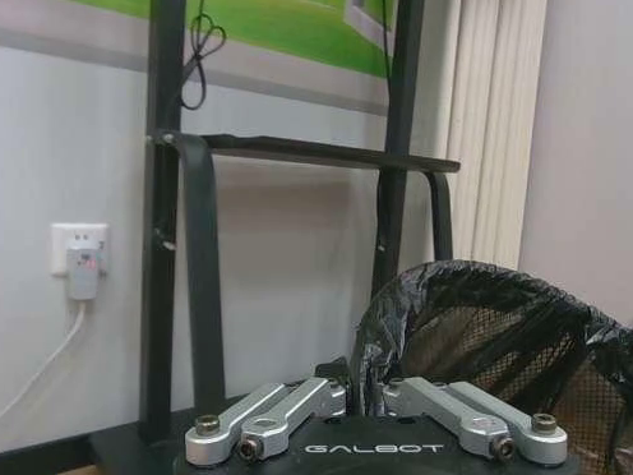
From this vantage point, how far off is the point at [540, 376], in centimeters?
=> 27
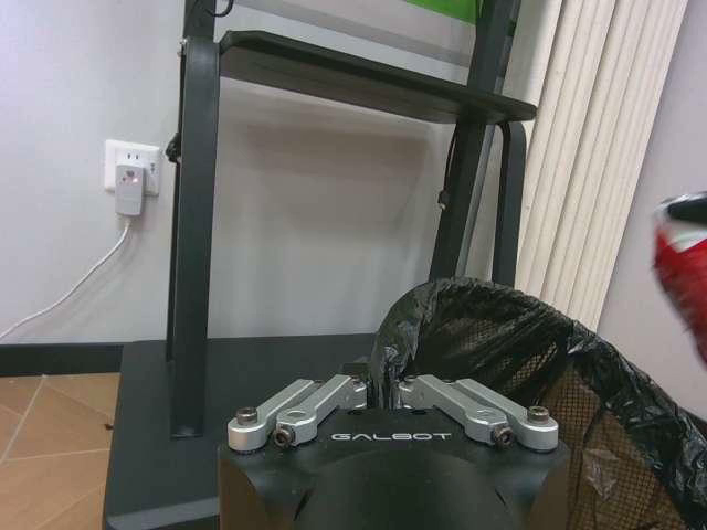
From this vantage point, how far off is the point at [423, 94], in centimeters?
=> 62
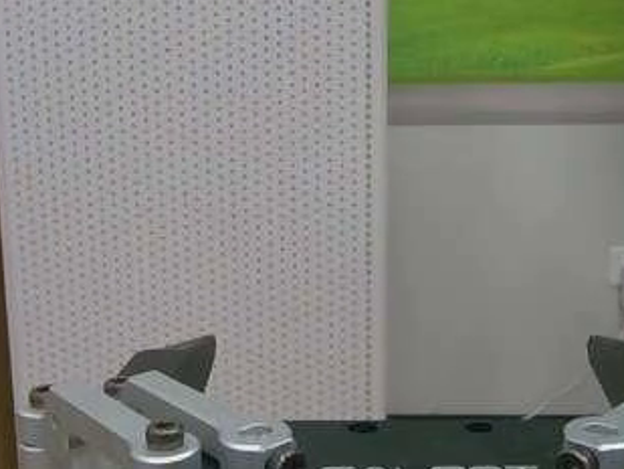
From this vantage point, how far off is the point at [554, 1], in centimeters?
=> 152
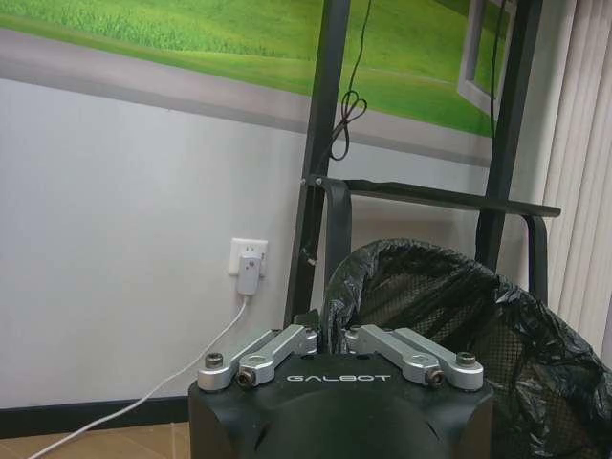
From this vantage point, how far off is the point at [83, 58], in centimeters?
=> 71
